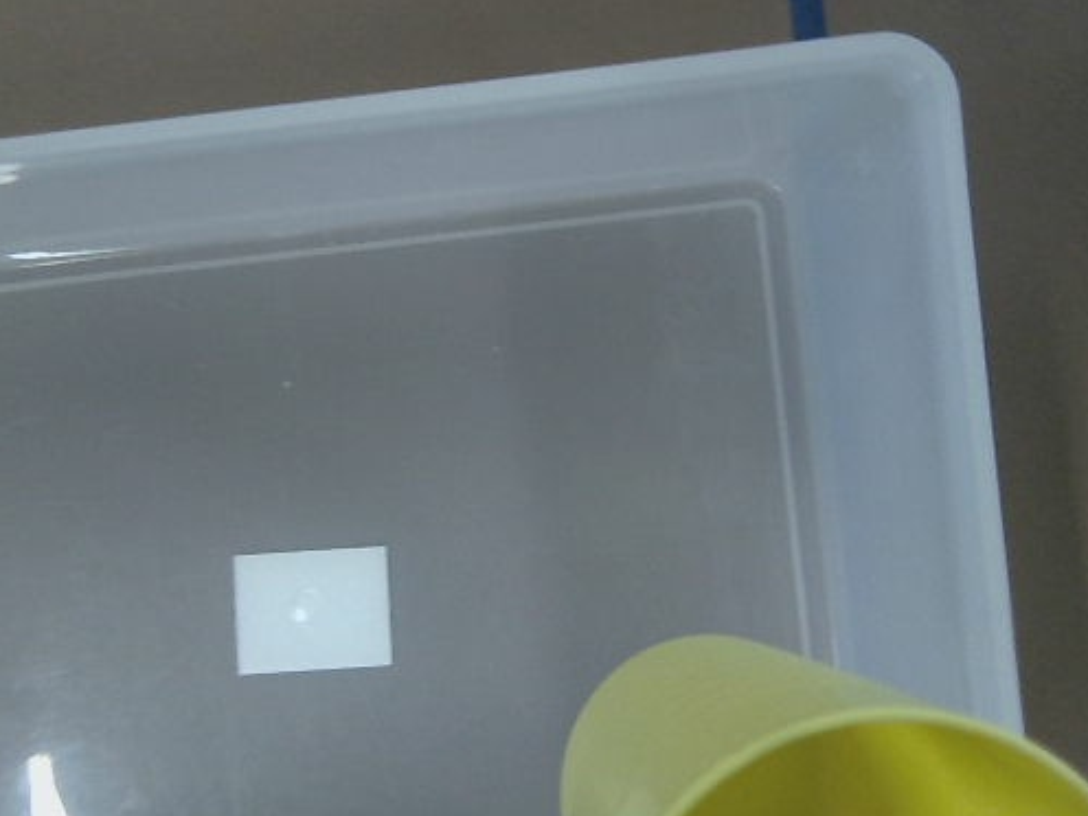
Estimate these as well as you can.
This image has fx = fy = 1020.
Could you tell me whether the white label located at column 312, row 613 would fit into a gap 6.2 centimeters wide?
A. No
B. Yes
B
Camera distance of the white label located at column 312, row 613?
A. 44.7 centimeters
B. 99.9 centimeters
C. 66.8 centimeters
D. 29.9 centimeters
D
